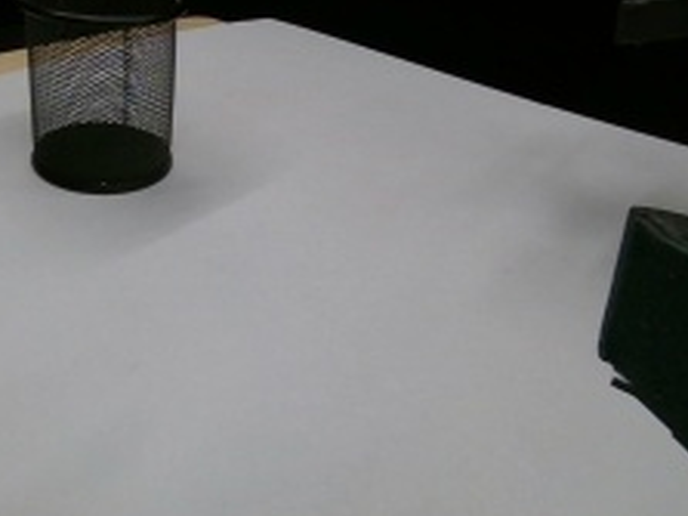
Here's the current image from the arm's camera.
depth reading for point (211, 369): 26 cm
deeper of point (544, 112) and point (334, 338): Point (544, 112)
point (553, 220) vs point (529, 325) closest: Point (529, 325)
